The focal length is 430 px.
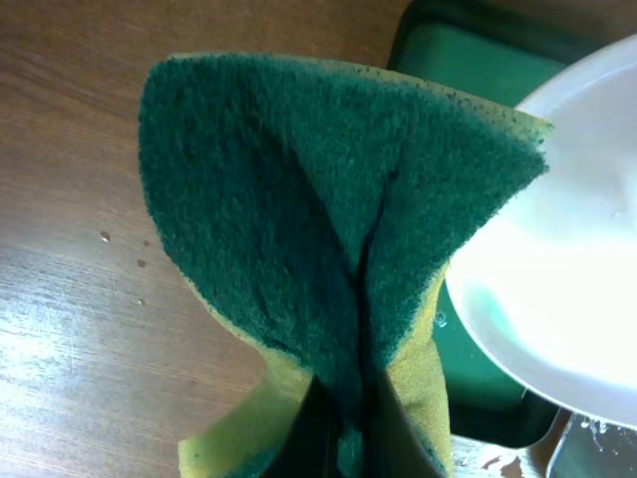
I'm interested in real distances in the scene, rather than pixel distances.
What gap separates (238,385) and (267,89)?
0.989 feet

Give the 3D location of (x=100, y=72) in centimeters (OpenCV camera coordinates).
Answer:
(-14.4, -11.0, 29.7)

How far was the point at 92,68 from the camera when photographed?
0.297m

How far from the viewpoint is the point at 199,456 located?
11.2 centimetres

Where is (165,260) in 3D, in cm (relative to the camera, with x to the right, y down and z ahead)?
(-11.0, 1.6, 32.2)

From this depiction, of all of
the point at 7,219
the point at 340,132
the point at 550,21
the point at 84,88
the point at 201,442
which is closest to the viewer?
the point at 340,132

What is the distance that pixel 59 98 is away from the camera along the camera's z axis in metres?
0.302

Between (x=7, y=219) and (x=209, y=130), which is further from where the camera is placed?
(x=7, y=219)

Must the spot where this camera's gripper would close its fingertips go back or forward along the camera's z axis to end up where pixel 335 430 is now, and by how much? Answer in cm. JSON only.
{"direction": "back", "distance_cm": 1.8}

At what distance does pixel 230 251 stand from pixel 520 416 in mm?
320

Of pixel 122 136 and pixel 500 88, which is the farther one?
pixel 122 136

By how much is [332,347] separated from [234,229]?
3.0 centimetres

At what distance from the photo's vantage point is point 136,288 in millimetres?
328

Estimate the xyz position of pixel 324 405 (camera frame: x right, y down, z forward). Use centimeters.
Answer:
(0.1, 3.1, 8.0)

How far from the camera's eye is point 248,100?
0.270 ft

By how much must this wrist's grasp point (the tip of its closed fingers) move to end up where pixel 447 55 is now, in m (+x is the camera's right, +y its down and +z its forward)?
(0.078, -0.156, 0.183)

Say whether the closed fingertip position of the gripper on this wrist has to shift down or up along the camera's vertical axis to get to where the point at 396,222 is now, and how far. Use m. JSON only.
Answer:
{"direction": "up", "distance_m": 0.037}

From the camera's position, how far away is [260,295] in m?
0.086

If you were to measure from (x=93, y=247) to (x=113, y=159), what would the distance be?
66 mm

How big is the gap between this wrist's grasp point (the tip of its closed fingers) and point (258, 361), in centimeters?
25.4

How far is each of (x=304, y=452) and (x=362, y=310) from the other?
30 millimetres

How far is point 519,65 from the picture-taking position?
0.905ft

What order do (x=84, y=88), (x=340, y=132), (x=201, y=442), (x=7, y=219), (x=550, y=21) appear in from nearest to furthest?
(x=340, y=132)
(x=201, y=442)
(x=550, y=21)
(x=84, y=88)
(x=7, y=219)

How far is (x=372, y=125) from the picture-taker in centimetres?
8.1

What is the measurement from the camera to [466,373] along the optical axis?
325mm

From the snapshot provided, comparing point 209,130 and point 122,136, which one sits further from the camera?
point 122,136

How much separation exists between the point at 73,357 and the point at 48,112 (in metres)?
0.181
